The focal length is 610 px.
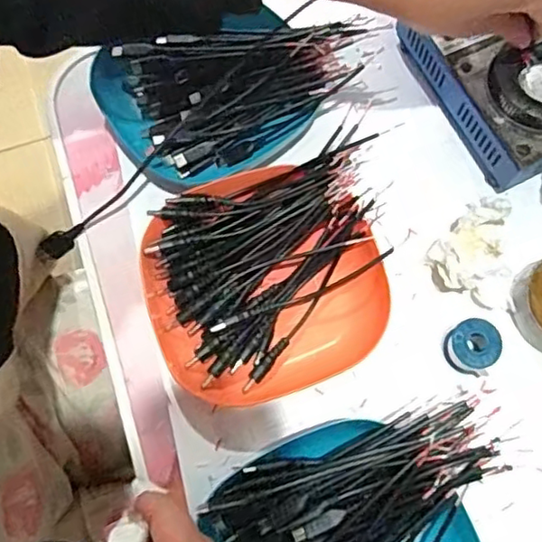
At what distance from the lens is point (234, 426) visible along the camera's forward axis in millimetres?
375

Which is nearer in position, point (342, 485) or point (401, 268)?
point (342, 485)

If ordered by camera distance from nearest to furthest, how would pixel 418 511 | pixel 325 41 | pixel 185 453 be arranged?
1. pixel 418 511
2. pixel 185 453
3. pixel 325 41

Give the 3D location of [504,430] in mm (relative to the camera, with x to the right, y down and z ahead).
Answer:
(126, 86, 329)

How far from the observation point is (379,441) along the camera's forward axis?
34.0 centimetres

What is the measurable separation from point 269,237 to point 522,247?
0.17 metres

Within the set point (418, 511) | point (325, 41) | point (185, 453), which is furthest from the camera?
point (325, 41)

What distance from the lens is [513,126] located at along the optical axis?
385mm

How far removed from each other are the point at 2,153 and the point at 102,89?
65.8 cm

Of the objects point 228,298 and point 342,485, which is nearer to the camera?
point 342,485

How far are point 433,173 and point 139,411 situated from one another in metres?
0.25

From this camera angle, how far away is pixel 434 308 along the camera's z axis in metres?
0.40

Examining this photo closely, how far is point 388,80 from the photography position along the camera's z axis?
17.33 inches

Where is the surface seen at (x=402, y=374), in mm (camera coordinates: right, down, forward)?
(83, 64, 384)

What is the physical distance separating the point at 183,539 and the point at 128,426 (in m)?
0.13

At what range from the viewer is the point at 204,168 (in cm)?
41.4

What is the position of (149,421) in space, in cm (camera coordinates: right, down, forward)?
(-7.0, 8.7, 37.5)

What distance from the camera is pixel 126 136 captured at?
16.80 inches

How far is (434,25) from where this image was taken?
0.32 m

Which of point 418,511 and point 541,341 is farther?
point 541,341

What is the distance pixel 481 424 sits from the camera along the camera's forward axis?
0.33 metres

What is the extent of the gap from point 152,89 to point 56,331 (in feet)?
0.64

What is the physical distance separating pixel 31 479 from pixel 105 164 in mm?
214
